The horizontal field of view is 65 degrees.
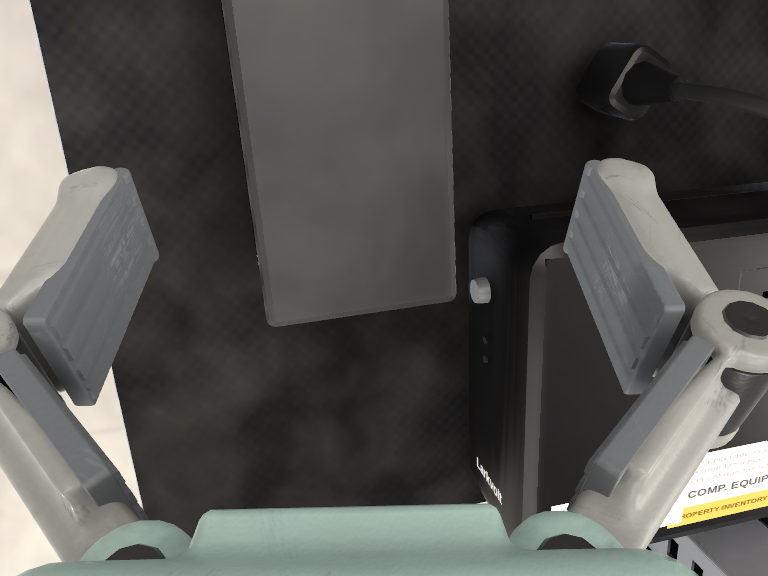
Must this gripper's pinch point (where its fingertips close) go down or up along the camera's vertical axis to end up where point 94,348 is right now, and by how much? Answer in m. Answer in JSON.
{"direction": "down", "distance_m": 0.029}

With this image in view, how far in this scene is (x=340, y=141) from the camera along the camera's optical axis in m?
0.180

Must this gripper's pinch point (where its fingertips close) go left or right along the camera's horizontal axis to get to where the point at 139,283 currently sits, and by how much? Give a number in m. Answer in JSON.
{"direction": "left", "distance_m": 0.048}

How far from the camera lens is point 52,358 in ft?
0.332

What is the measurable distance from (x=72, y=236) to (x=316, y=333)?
0.195 metres

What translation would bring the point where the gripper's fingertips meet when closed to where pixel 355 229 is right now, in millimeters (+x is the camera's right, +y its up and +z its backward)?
(-4, 0, -54)

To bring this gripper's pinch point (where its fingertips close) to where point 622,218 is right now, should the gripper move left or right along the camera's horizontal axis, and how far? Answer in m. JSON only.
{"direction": "right", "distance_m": 0.050}

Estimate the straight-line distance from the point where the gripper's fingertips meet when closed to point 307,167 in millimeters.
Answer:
51

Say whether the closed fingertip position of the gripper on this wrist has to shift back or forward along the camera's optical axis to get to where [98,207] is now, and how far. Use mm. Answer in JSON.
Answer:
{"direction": "back", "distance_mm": 19}

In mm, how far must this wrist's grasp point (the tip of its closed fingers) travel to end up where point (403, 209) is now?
57

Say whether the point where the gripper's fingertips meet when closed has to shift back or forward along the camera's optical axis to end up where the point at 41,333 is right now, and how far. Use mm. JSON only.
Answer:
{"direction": "back", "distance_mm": 38}

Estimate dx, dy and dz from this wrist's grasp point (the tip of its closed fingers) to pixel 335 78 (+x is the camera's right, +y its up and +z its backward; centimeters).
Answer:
(-0.9, 4.3, -3.9)

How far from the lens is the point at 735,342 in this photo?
8.9cm

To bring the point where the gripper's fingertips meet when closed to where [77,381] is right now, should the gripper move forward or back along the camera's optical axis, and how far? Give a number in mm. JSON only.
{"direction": "back", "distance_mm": 29}

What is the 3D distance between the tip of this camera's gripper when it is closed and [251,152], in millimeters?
56

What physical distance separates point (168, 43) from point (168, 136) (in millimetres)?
37

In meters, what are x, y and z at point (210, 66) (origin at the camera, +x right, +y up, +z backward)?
(-0.073, 0.093, -0.250)

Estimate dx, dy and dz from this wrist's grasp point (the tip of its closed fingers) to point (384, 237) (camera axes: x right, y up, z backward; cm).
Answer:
(0.5, -0.2, -5.7)

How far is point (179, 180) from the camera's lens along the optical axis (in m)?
0.262

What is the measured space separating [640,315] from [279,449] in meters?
0.246
